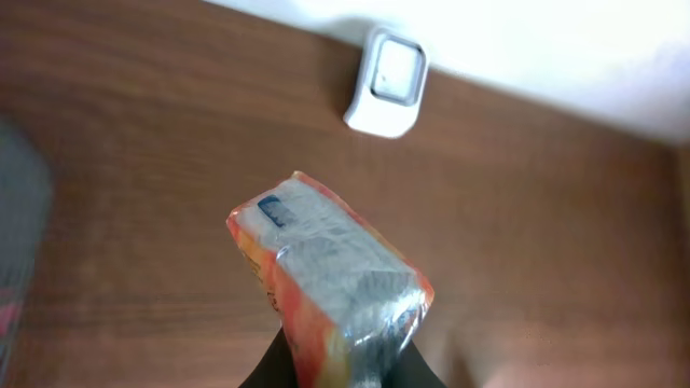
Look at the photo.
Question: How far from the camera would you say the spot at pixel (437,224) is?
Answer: 0.557 metres

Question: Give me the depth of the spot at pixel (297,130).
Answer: 0.493 metres

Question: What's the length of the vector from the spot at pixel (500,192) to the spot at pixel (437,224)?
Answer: 0.156 metres

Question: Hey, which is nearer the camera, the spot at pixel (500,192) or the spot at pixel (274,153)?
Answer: The spot at pixel (274,153)

